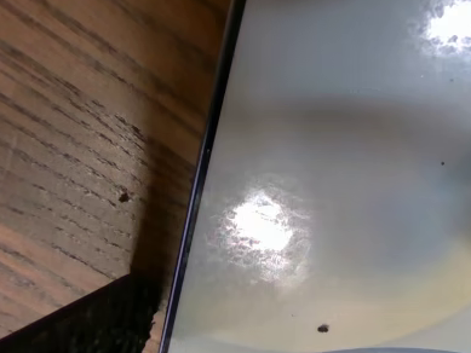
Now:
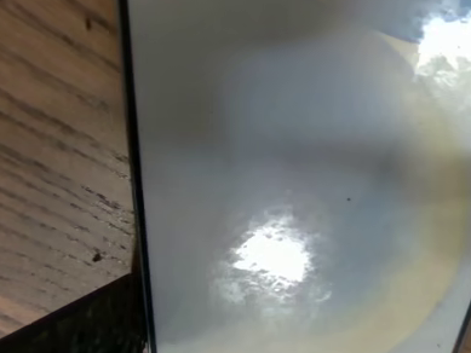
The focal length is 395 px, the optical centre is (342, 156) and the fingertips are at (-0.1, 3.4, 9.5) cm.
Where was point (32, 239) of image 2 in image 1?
[52, 171]
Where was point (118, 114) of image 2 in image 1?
[166, 35]
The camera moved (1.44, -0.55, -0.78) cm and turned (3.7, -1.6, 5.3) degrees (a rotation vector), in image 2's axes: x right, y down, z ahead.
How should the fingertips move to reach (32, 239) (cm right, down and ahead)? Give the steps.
Same point in image 1: (52, 171)
Lens distortion: small
Without the rotation = (52, 171) rotated by (-3.7, 1.6, -5.3) degrees = (71, 222)
Parallax in x = 71 - 32 = 39 px
Pixels from centre = 71 - 342 = -271 px
Depth = (focal length * move right - pixels from centre * move ahead) / parallax = (395 * 1.44 - (-271) * (-0.78)) / 39 = (568.8 - 211.38) / 39 = 357.42 / 39 = 9.2 cm
Right of the camera = (x - centre x) * depth / focal length = (32 - 342) * 9.2 / 395 = -7.2 cm
Down from the camera = (y - centre y) * depth / focal length = (239 - 156) * 9.2 / 395 = 1.9 cm
From the fingertips = (right, down, depth) - fingertips = (-7.2, 1.9, 9.2) - (-0.1, 3.4, 9.5) = (-7.1, -1.5, -0.3) cm
Between the fingers? no
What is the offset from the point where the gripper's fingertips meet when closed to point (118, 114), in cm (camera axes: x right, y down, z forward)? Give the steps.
Same point in image 1: (166, 35)
Lens distortion: small
Without the rotation = (166, 35) rotated by (-3.7, 1.6, -5.3) degrees = (173, 79)
Parallax in x = 173 - 118 = 55 px
Pixels from centre = 173 - 342 = -169 px
Depth = (focal length * move right - pixels from centre * move ahead) / parallax = (395 * 1.44 - (-169) * (-0.78)) / 55 = (568.8 - 131.82) / 55 = 436.98 / 55 = 7.9 cm
Right of the camera = (x - centre x) * depth / focal length = (118 - 342) * 7.9 / 395 = -4.5 cm
Down from the camera = (y - centre y) * depth / focal length = (114 - 156) * 7.9 / 395 = -0.8 cm
From the fingertips = (right, down, depth) - fingertips = (-4.5, -0.8, 7.9) - (-0.1, 3.4, 9.5) = (-4.4, -4.2, -1.6) cm
Between the fingers? no
